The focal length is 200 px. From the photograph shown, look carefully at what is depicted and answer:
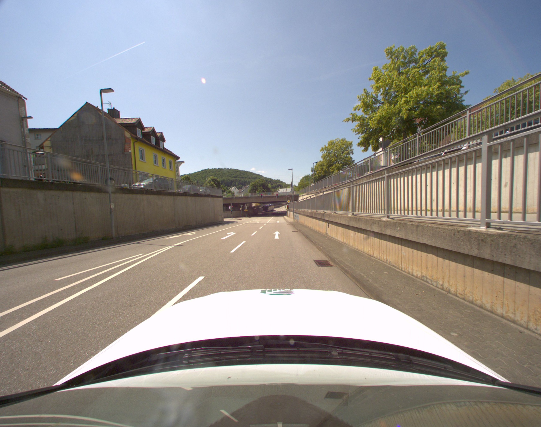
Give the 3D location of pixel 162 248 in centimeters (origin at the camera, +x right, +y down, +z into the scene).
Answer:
(-504, 158, 911)

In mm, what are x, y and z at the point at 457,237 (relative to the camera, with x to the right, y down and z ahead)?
(2667, 363, 2944)

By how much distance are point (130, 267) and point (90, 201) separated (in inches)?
303

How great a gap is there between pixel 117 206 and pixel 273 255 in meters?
11.1

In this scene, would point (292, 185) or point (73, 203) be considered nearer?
point (73, 203)

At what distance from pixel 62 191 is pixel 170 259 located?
7.21 meters

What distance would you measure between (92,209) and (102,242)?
1.94 m

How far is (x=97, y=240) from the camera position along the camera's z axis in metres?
11.0

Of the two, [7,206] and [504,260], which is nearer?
[504,260]

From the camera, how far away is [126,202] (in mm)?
13221

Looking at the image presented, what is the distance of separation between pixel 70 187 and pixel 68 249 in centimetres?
312

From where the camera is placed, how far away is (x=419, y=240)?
12.3 ft

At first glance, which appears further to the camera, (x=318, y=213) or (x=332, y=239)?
(x=318, y=213)

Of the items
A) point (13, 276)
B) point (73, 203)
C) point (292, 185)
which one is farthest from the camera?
point (292, 185)

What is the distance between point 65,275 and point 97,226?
741 cm

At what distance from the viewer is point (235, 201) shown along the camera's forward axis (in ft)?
218

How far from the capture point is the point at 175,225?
764 inches

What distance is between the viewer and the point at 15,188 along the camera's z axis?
763cm

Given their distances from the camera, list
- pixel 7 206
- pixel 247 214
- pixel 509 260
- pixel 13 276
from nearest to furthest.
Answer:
1. pixel 509 260
2. pixel 13 276
3. pixel 7 206
4. pixel 247 214

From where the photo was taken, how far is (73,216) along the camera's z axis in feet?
32.1

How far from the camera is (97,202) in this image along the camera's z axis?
11.1 meters

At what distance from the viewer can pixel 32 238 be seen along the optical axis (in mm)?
8119

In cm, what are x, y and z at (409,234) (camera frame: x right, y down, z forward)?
(271, 43, 404)
